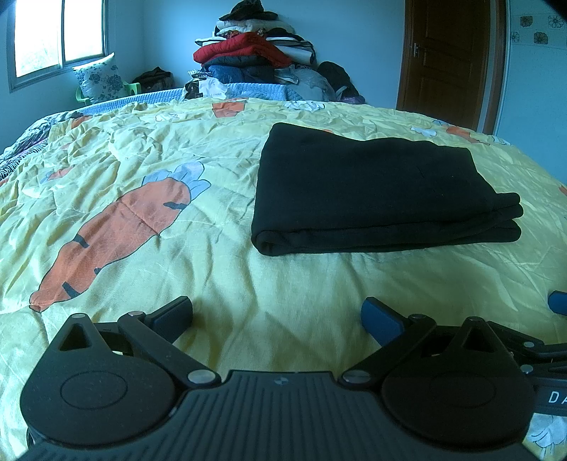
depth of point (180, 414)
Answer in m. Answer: 0.045 metres
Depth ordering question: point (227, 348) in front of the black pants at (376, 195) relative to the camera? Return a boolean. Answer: true
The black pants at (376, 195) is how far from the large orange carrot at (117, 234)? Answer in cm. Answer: 21.6 centimetres
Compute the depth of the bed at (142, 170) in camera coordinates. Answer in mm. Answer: 285 millimetres
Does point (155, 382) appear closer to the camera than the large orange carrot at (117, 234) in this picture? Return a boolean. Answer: true
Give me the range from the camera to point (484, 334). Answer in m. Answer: 0.071 metres
